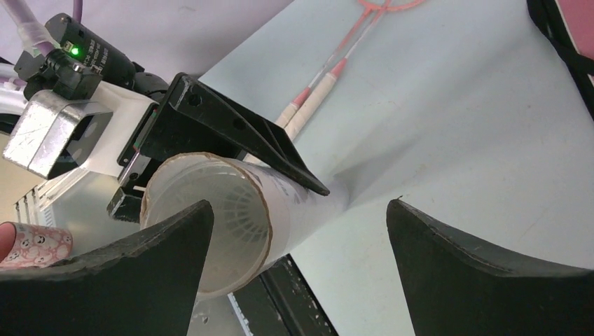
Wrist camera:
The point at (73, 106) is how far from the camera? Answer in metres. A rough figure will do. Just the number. 0.15
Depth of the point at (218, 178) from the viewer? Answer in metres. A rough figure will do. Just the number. 0.15
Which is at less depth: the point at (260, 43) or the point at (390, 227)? point at (390, 227)
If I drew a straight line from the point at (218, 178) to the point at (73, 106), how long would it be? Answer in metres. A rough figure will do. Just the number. 0.08
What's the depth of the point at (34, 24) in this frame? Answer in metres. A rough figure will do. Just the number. 0.15
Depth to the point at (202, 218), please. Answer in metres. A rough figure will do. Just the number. 0.13
